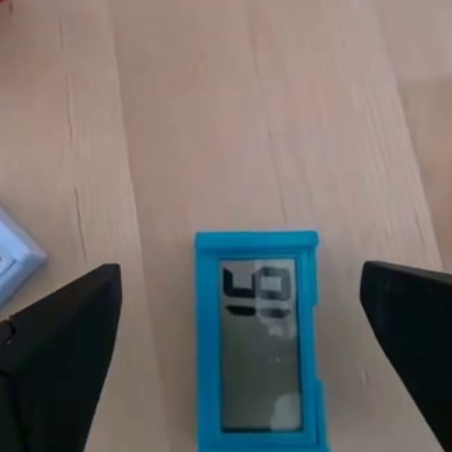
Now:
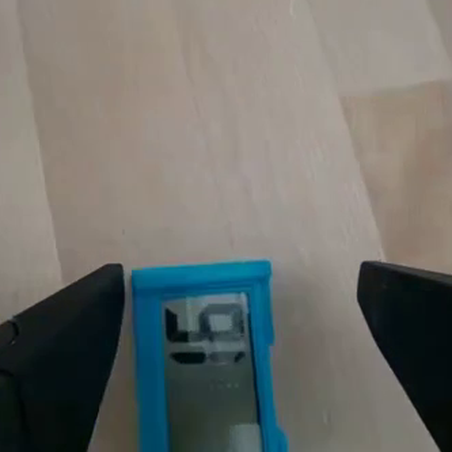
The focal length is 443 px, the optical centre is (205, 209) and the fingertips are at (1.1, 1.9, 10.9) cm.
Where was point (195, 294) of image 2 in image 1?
[248, 258]
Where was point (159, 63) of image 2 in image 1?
[228, 54]
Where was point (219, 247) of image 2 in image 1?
[274, 216]
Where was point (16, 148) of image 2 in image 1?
[107, 129]
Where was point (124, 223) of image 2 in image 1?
[192, 192]
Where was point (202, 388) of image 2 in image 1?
[252, 337]
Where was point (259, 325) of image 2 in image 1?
[305, 287]
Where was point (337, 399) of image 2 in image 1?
[376, 361]
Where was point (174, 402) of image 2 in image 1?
[226, 347]
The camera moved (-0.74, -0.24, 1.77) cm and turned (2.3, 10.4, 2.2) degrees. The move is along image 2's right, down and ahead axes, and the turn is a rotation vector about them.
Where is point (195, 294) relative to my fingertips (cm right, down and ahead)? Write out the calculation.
Match in image 1: (248, 258)
Lens distortion: small
Corrected for the turn = (248, 258) rotated by (-2.3, -10.4, -2.2) degrees = (170, 276)
Disparity in x = 170 - 195 = -25 px
Pixels from centre = 170 - 205 = -35 px
Depth = (focal length * move right - pixels from centre * move ahead) / disparity = (443 * (-0.74) - (-35) * 1.77) / (-25) = (-327.82 - (-61.95)) / (-25) = -265.87 / (-25) = 10.6 cm
Right of the camera = (x - centre x) * depth / focal length = (195 - 205) * 10.6 / 443 = -0.2 cm
Down from the camera = (y - centre y) * depth / focal length = (294 - 209) * 10.6 / 443 = 2.0 cm
Offset = (right, down, depth) - fingertips = (-0.2, 2.0, 10.6) - (1.1, 1.9, 10.9) = (-1.3, 0.1, -0.3) cm
If I closed now, would that point be between the fingertips? yes
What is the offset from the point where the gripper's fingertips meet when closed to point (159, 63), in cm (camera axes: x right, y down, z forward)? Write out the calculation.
Match in image 1: (228, 54)
Lens distortion: small
Corrected for the turn = (228, 54) rotated by (-2.3, -10.4, -2.2) degrees = (142, 73)
Disparity in x = 142 - 159 = -17 px
Pixels from centre = 142 - 205 = -63 px
Depth = (focal length * move right - pixels from centre * move ahead) / disparity = (443 * (-0.74) - (-63) * 1.77) / (-17) = (-327.82 - (-111.51)) / (-17) = -216.31 / (-17) = 12.7 cm
Right of the camera = (x - centre x) * depth / focal length = (159 - 205) * 12.7 / 443 = -1.3 cm
Down from the camera = (y - centre y) * depth / focal length = (63 - 209) * 12.7 / 443 = -4.2 cm
Offset = (right, down, depth) - fingertips = (-1.3, -4.2, 12.7) - (1.1, 1.9, 10.9) = (-2.4, -6.1, 1.8) cm
If I closed now, would that point be between the fingertips? no
